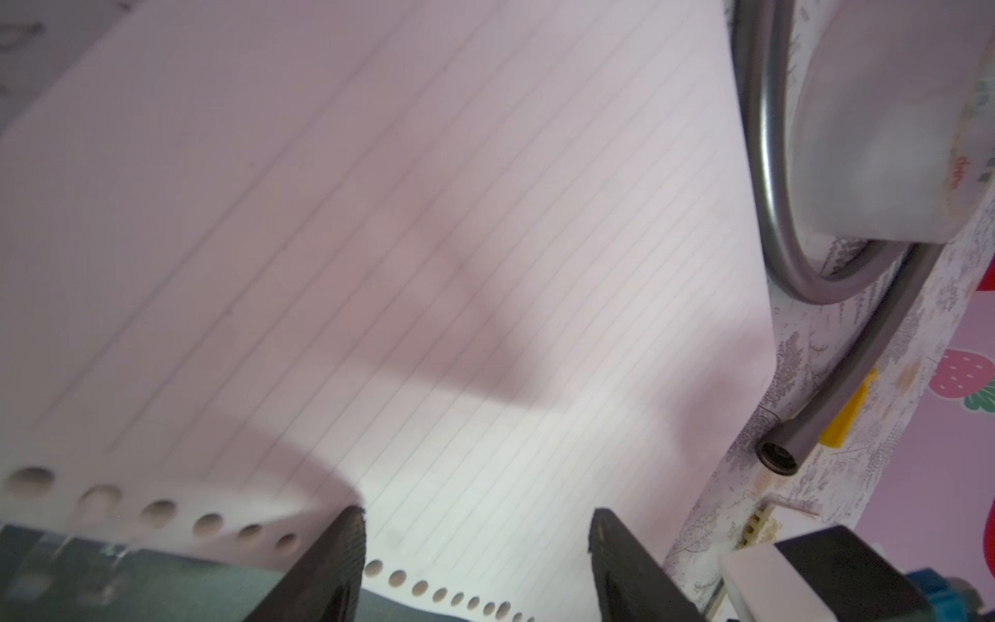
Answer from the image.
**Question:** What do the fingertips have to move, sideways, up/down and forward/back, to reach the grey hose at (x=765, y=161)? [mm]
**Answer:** 97 millimetres right, 80 millimetres up, 69 millimetres forward

